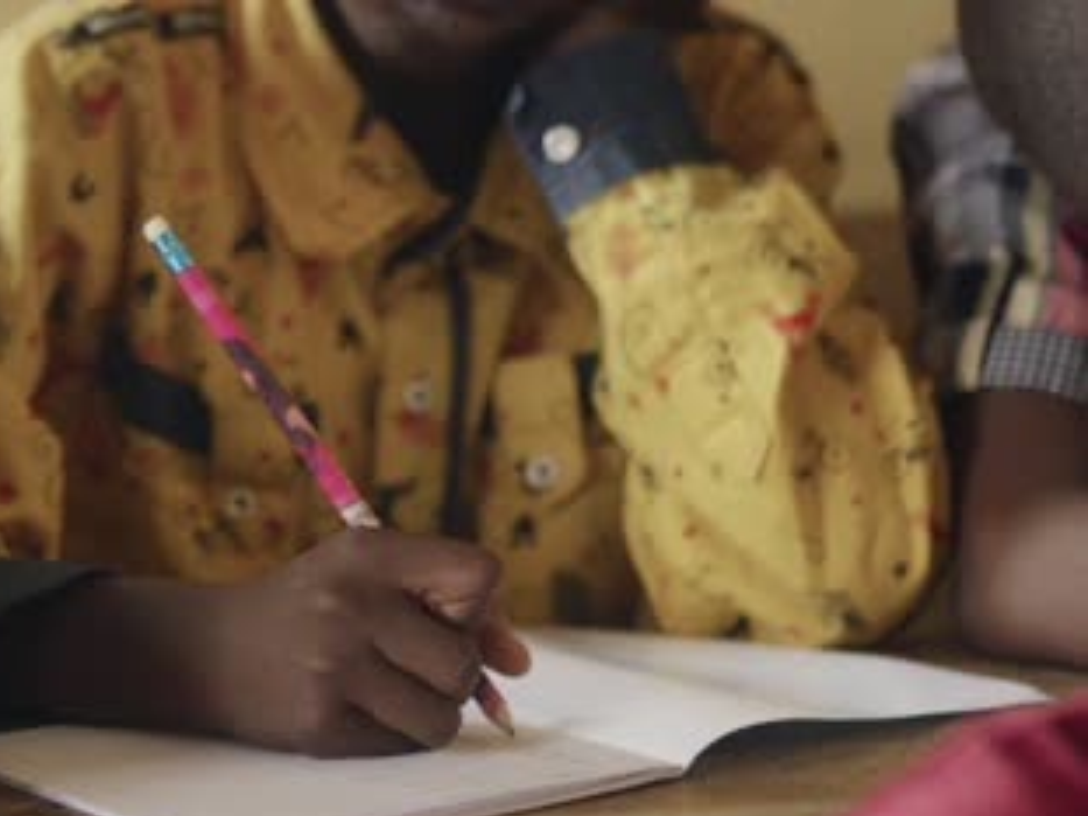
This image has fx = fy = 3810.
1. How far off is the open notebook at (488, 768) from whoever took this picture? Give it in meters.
around 1.01 m
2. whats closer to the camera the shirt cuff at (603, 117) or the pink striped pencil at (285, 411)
the pink striped pencil
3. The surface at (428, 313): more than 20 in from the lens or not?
yes
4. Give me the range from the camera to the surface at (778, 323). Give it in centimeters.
around 124 cm
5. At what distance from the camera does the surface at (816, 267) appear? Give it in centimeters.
around 125 cm
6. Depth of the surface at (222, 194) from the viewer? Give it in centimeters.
around 122 cm
